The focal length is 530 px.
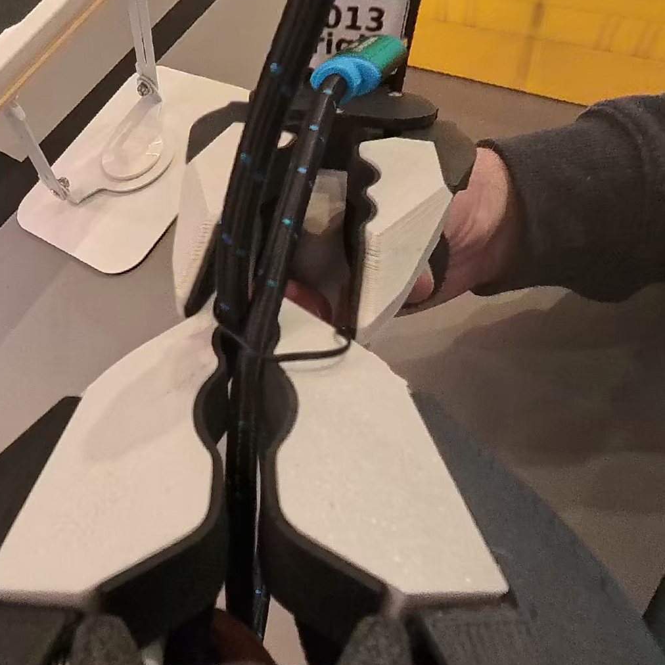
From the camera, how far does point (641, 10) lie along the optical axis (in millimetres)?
366

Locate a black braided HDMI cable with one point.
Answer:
(238, 237)

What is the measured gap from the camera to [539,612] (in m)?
0.065

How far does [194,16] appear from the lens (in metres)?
0.579

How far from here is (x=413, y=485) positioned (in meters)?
0.079

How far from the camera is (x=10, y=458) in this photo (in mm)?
73

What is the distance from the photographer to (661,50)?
383 millimetres

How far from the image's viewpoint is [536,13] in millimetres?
396

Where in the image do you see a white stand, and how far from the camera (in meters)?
(92, 214), 0.462 meters

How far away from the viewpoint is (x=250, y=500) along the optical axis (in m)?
0.100

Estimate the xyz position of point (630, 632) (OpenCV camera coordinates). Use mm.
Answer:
(32, 34, 65)

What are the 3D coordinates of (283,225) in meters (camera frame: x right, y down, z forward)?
(-0.012, -0.021, 0.107)
